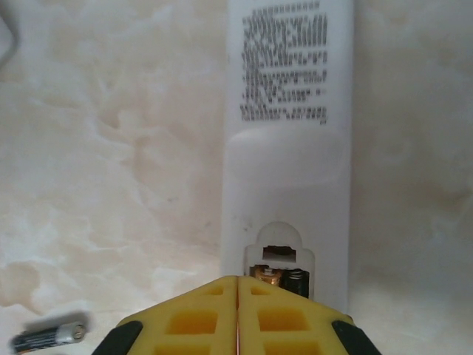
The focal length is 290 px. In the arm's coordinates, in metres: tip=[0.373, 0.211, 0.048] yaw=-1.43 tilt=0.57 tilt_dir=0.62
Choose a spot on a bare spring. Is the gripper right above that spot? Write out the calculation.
Bare spring: pixel (296, 276)
Spot straight below the gripper: (249, 278)
Error right in the image ≈ 0.017 m
Error up in the image ≈ 0.002 m
Image right, in the arm's axes = (cos(yaw), sin(yaw)) = (cos(-1.43), sin(-1.43)) = (0.140, -0.990)
Image up, in the arm's axes = (-sin(yaw), cos(yaw)) = (0.990, 0.140)
Move = error right × image right + error up × image up = 0.017 × (0.140, -0.990) + 0.002 × (0.990, 0.140) = (0.004, -0.017) m
Target = tip + move = (0.373, 0.211) + (0.004, -0.017) = (0.377, 0.194) m
Length of the move = √(0.004² + (-0.017)²) = 0.017 m
Lined up (within 0.02 m)? 0.017 < 0.02, so yes
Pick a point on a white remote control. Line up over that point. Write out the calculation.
White remote control: pixel (288, 148)
Spot straight below the gripper: (249, 278)
Error right in the image ≈ 0.015 m
Error up in the image ≈ 0.047 m
Image right, in the arm's axes = (cos(yaw), sin(yaw)) = (cos(-1.43), sin(-1.43)) = (0.140, -0.990)
Image up, in the arm's axes = (-sin(yaw), cos(yaw)) = (0.990, 0.140)
Move = error right × image right + error up × image up = 0.015 × (0.140, -0.990) + 0.047 × (0.990, 0.140) = (0.049, -0.008) m
Target = tip + move = (0.373, 0.211) + (0.049, -0.008) = (0.422, 0.203) m
Length of the move = √(0.049² + (-0.008)²) = 0.050 m
Lined up to begin with (within 0.02 m)? 0.050 ≥ 0.02, so no
